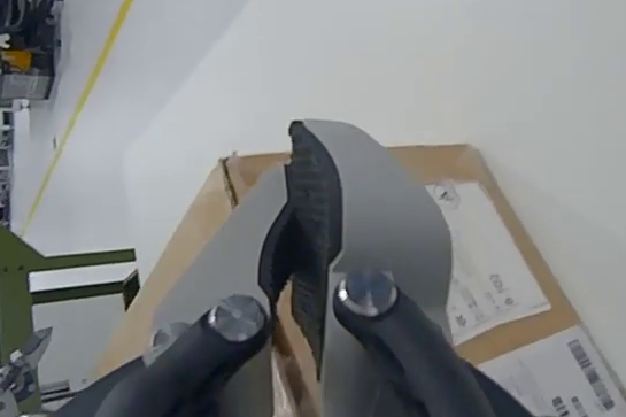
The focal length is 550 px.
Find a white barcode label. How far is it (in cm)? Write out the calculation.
Pixel: (493, 285)
Endpoints: (447, 182), (502, 323)
Size in the image = √((502 − 447)² + (323 − 182)²) = 151 px
Actual size ≈ 6.8 cm
Depth = focal length × actual size / size in the image = 550 × 6.8 / 151 = 24.8 cm
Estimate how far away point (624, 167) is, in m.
0.245
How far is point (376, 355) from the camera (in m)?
0.080
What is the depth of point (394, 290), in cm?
8.5
